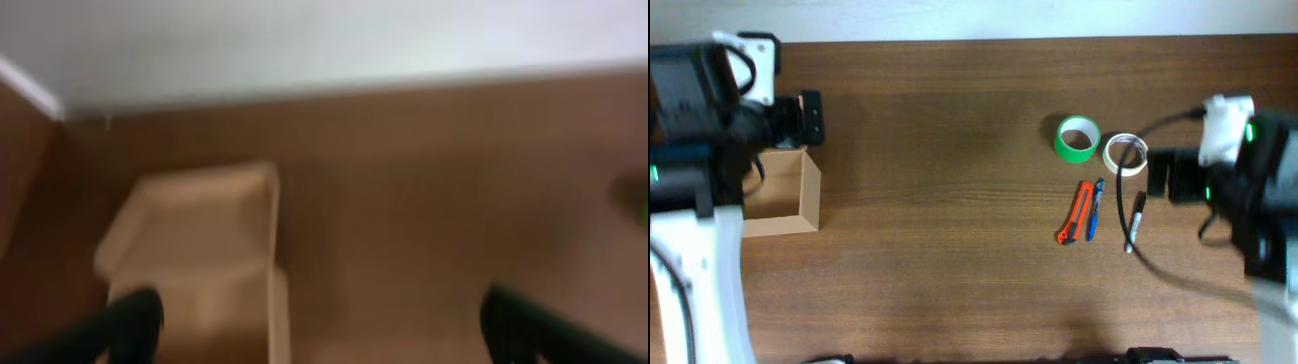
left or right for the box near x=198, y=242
To bring the tool in line with the box near x=198, y=242, nudge it left.
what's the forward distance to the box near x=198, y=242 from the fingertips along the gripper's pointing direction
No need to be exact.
The forward distance from the fingertips along the tool axis to the box near x=198, y=242 is 11 inches.
